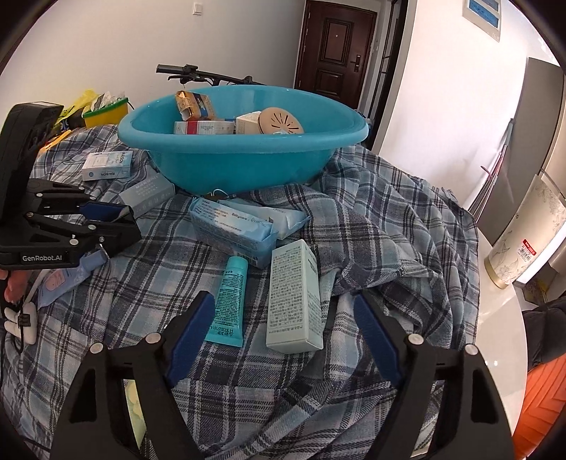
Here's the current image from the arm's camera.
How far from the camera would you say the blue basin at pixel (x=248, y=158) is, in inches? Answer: 7.2 in.
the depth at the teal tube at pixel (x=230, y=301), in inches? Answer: About 5.9 in.
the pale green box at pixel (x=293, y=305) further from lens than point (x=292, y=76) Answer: nope
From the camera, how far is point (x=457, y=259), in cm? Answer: 21.4 cm or so.
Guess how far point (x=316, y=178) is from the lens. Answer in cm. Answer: It's 27.5 cm away.
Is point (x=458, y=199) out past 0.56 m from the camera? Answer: yep
